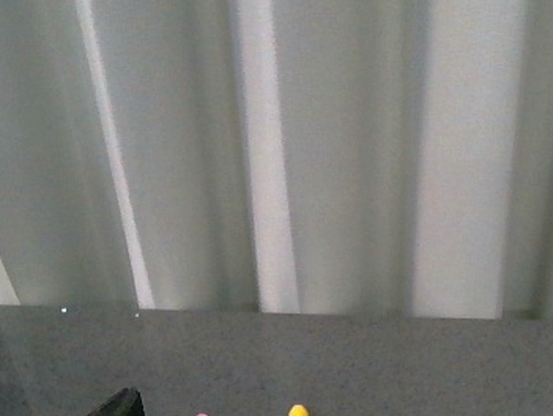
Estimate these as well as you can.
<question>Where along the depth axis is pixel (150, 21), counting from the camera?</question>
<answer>57.0 cm</answer>
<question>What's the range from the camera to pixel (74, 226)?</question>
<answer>71.0 cm</answer>
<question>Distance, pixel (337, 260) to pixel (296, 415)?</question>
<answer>20.1 cm</answer>
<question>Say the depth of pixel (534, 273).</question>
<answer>65.1 cm</answer>
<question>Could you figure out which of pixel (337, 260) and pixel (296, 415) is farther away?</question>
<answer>pixel (337, 260)</answer>
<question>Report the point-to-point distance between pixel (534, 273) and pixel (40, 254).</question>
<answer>53.3 cm</answer>
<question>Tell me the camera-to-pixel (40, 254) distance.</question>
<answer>69.7 cm</answer>
